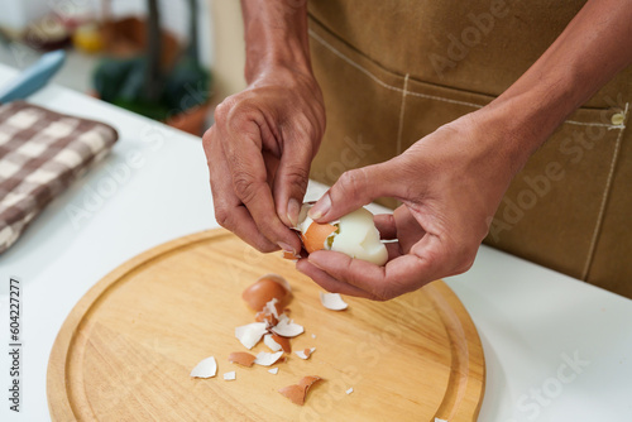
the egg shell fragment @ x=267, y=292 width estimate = 32 mm
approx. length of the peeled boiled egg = 54 mm
